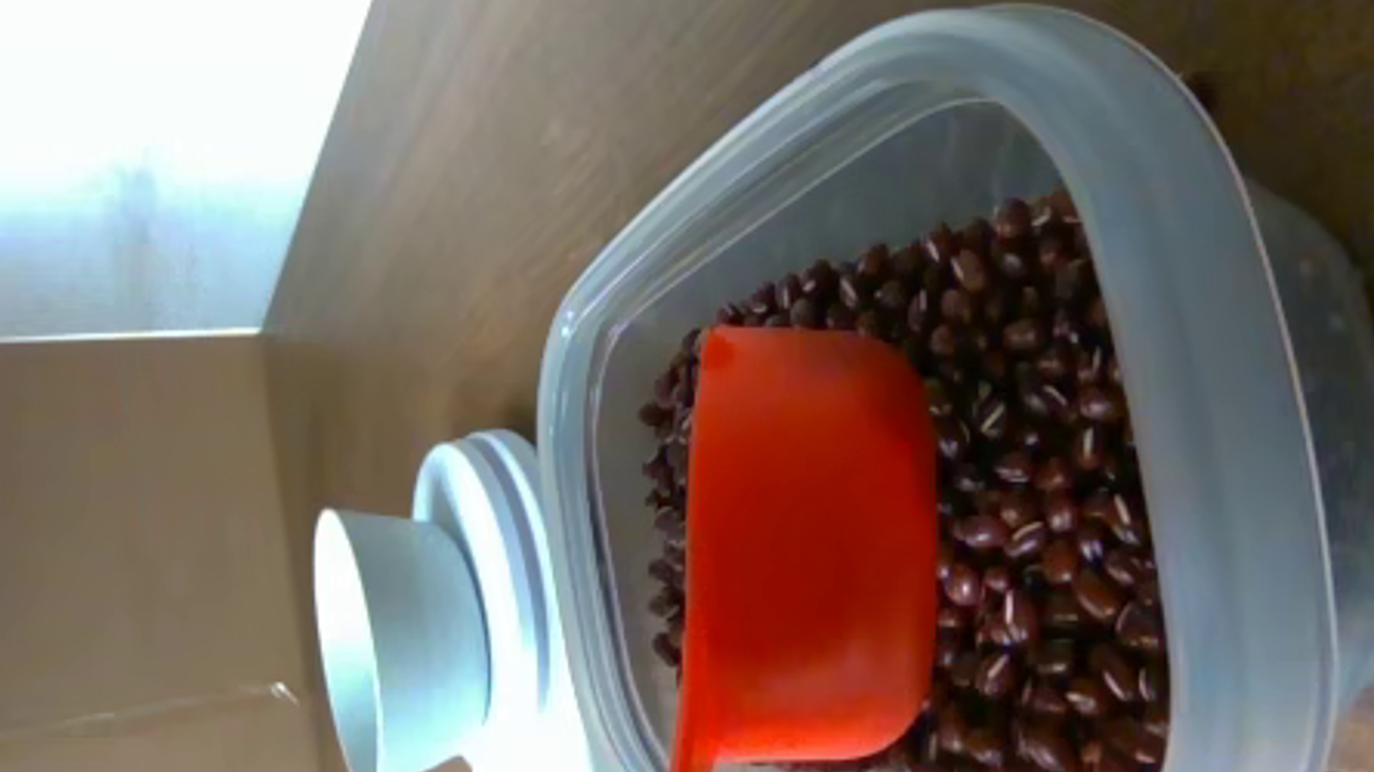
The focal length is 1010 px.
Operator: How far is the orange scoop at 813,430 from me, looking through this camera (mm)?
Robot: 128 millimeters
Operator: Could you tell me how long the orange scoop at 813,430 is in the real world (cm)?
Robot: 5.7 centimeters
